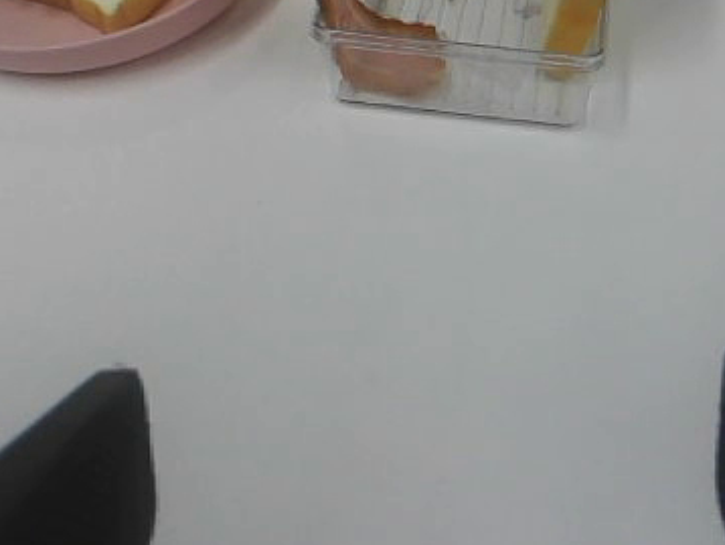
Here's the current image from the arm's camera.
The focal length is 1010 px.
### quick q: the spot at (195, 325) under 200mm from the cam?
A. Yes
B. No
B

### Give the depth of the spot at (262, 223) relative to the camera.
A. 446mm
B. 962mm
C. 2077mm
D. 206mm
A

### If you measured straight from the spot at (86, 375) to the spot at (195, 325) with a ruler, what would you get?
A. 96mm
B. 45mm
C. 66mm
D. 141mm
B

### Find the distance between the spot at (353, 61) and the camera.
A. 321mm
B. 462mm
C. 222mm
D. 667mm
B

